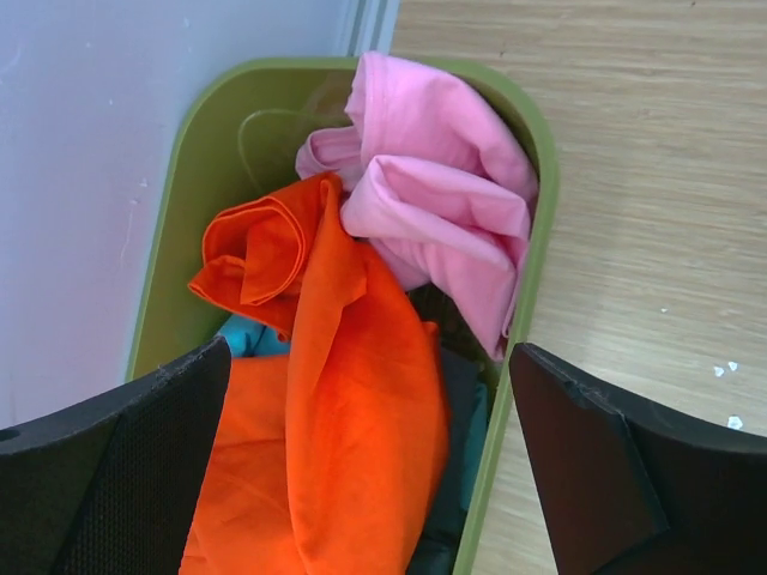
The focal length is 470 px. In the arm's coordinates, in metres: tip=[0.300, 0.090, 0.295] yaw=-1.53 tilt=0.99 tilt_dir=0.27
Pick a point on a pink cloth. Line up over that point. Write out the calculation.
Pink cloth: at (440, 180)
Spot straight below the gripper: (482, 331)
Offset right in the image ≈ -0.001 m
Offset up in the image ≈ 0.085 m
Image right, in the arm's axes = (cos(yaw), sin(yaw)) = (cos(-1.53), sin(-1.53)) = (0.041, -0.999)
Image up, in the arm's axes = (-sin(yaw), cos(yaw)) = (0.999, 0.041)
Move = offset right × image right + offset up × image up = -0.001 × (0.041, -0.999) + 0.085 × (0.999, 0.041) = (0.085, 0.004) m
Target = tip + move = (0.300, 0.090) + (0.085, 0.004) = (0.385, 0.094) m
Length of the move = √(0.085² + 0.004²) = 0.085 m
Lined up to begin with (within 0.02 m)? 0.085 ≥ 0.02, so no
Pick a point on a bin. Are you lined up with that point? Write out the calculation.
Bin: at (243, 131)
Spot straight below the gripper: (482, 331)
Offset right in the image ≈ -0.172 m
Offset up in the image ≈ 0.161 m
Image right, in the arm's axes = (cos(yaw), sin(yaw)) = (cos(-1.53), sin(-1.53)) = (0.041, -0.999)
Image up, in the arm's axes = (-sin(yaw), cos(yaw)) = (0.999, 0.041)
Move = offset right × image right + offset up × image up = -0.172 × (0.041, -0.999) + 0.161 × (0.999, 0.041) = (0.154, 0.178) m
Target = tip + move = (0.300, 0.090) + (0.154, 0.178) = (0.454, 0.268) m
Length of the move = √(0.154² + 0.178²) = 0.235 m
Lined up (within 0.02 m)? 0.235 ≥ 0.02, so no
